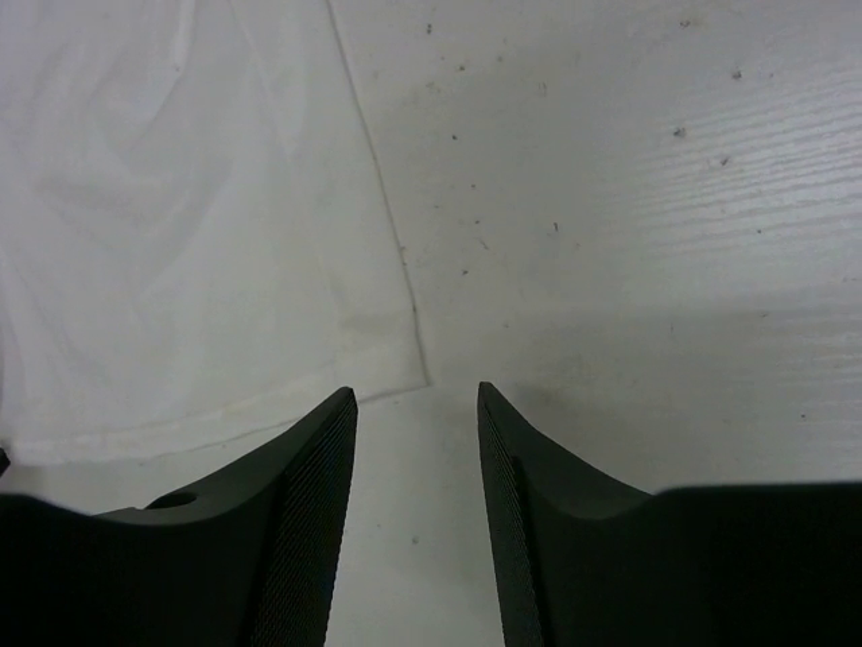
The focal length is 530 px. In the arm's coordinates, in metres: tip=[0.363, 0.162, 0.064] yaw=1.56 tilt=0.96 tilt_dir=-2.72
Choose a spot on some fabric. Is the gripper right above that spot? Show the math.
Fabric: at (202, 272)
Spot straight below the gripper: (483, 378)
Gap right in the image: about -0.146 m
Gap up in the image: about 0.043 m
Image right, in the arm's axes = (cos(yaw), sin(yaw)) = (cos(1.56), sin(1.56)) = (0.011, 1.000)
Image up, in the arm's axes = (-sin(yaw), cos(yaw)) = (-1.000, 0.011)
Move = gap right * image right + gap up * image up = -0.146 * (0.011, 1.000) + 0.043 * (-1.000, 0.011) = (-0.045, -0.146) m
Goal = tip + move = (0.363, 0.162) + (-0.045, -0.146) = (0.318, 0.016) m
Length of the move = sqrt((-0.045)^2 + (-0.146)^2) = 0.153 m
Lined up (within 0.02 m)? 0.153 >= 0.02, so no
